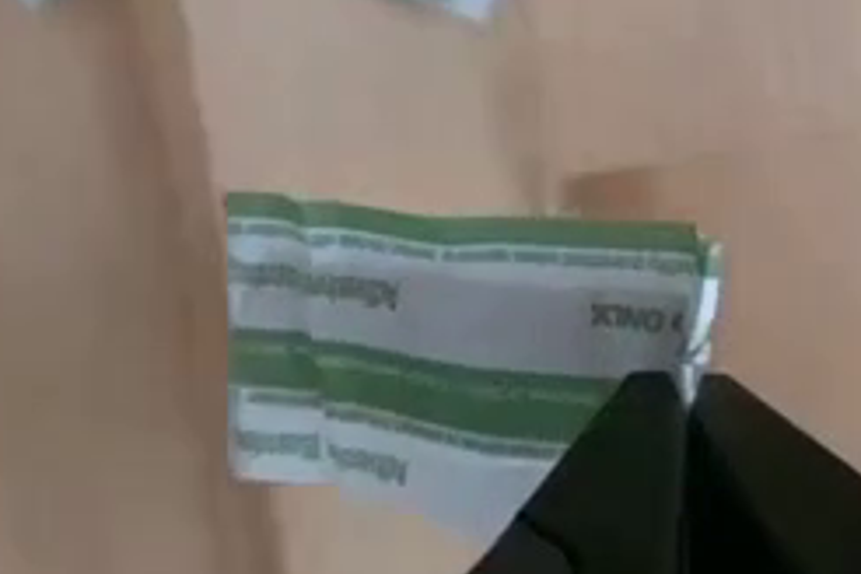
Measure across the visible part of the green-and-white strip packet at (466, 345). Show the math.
Real span: about 3.7 cm
Opposite edges: (454, 524), (476, 217)
Span in the image = sqrt((476 - 454)^2 + (524 - 217)^2) = 308 px
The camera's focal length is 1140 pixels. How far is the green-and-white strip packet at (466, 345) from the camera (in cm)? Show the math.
Depth = focal length * real span / span in the image = 1140 * 3.7 / 308 = 13.7 cm
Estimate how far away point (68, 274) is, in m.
0.146
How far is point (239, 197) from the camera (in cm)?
14.3
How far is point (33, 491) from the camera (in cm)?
14.8
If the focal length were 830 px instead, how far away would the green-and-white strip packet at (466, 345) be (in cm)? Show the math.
Depth = focal length * real span / span in the image = 830 * 3.7 / 308 = 10.0 cm
